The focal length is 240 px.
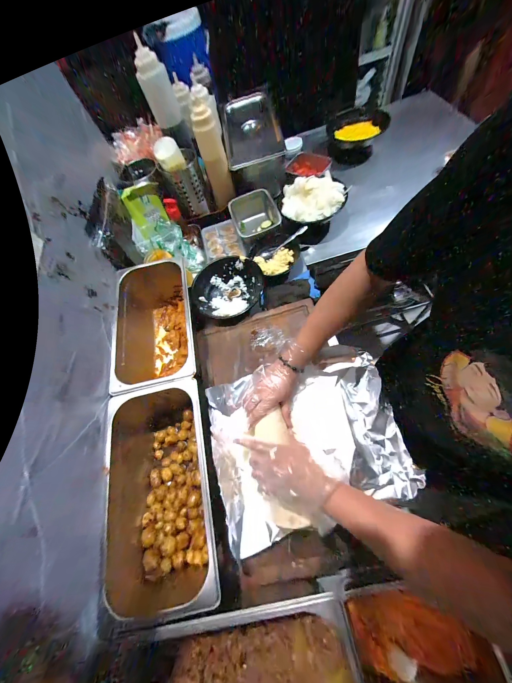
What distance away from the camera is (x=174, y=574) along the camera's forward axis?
0.395 m

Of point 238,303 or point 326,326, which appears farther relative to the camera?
point 238,303

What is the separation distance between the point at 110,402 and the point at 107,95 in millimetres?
899

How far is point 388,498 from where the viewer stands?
0.395 m

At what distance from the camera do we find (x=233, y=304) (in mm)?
641

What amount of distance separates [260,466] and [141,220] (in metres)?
0.694

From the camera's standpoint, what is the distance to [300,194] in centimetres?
68.5

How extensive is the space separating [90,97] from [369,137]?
0.876 metres

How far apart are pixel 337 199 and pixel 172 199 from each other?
466mm

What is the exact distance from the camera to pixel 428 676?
1.088 ft

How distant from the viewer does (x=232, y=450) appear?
18.60 inches

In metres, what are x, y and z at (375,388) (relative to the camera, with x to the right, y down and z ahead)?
(0.230, 0.090, 0.453)

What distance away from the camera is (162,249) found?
638 millimetres

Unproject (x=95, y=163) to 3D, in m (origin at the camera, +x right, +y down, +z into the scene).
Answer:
(-0.437, -0.485, 0.643)

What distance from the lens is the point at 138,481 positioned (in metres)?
0.468

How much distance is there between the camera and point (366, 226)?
0.709 m

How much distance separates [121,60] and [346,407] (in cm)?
98.7

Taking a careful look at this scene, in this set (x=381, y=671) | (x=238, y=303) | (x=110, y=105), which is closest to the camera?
(x=381, y=671)

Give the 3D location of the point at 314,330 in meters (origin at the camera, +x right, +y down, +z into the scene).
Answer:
(0.109, -0.019, 0.435)

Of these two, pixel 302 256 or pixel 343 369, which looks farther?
pixel 302 256

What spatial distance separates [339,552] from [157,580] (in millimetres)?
300

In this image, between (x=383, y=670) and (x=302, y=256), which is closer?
(x=383, y=670)

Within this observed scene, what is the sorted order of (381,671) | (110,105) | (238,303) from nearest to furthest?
(381,671)
(238,303)
(110,105)
